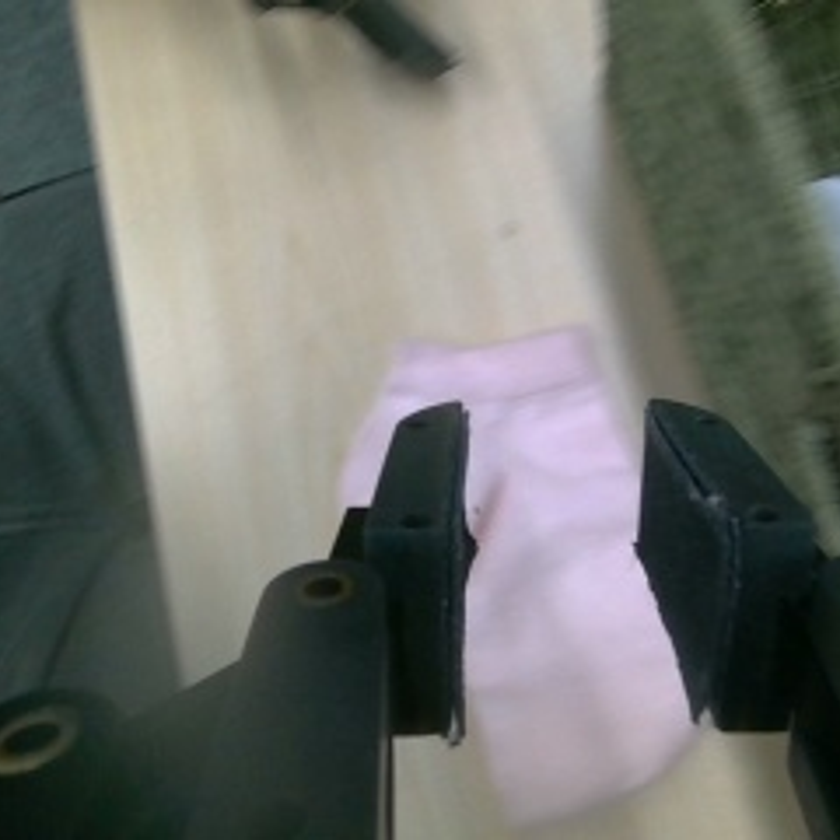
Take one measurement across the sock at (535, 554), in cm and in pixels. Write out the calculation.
Physical span ≈ 15.5 cm
Endpoints: (428, 347), (652, 778)
Span in the image = sqrt((652 - 428)^2 + (778 - 347)^2) = 486 px
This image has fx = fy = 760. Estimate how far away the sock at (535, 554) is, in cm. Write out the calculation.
Distance = focal length * physical span / span in the image = 760 * 15.5 / 486 = 24.2 cm
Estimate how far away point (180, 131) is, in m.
0.302
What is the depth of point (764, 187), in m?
0.145
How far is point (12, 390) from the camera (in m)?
0.371
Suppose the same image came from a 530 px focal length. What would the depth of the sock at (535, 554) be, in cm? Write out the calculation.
Distance = focal length * physical span / span in the image = 530 * 15.5 / 486 = 16.9 cm
